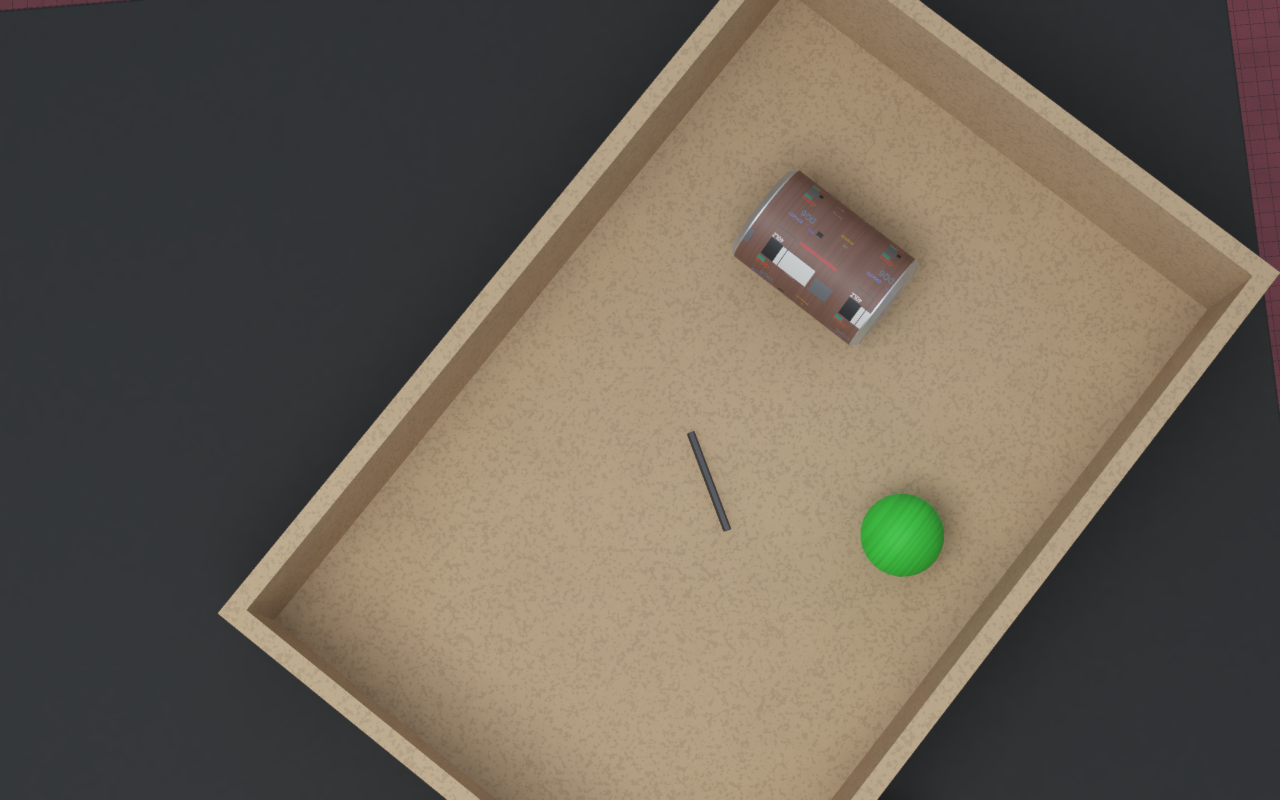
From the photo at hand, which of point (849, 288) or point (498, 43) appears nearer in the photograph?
point (849, 288)

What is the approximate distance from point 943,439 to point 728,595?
186mm

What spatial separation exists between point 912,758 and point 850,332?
29.4cm

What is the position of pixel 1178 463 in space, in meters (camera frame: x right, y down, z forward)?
(0.375, 0.044, 1.578)

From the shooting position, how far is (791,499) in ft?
5.152

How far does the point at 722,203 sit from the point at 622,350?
127 millimetres

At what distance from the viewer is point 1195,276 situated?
61.06 inches

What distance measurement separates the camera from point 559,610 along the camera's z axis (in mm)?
1558

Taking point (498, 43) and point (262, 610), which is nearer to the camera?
point (262, 610)

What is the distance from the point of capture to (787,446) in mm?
1576

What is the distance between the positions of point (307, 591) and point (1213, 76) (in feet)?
2.422

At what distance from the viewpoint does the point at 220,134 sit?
5.284 ft

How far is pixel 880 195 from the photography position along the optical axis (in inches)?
63.11

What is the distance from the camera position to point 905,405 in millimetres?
1581

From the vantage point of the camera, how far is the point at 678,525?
61.71 inches

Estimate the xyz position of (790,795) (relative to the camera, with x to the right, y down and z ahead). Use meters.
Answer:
(0.102, 0.269, 1.540)

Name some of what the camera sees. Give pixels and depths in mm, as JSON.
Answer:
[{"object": "can", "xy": [823, 257], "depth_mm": 1521}]
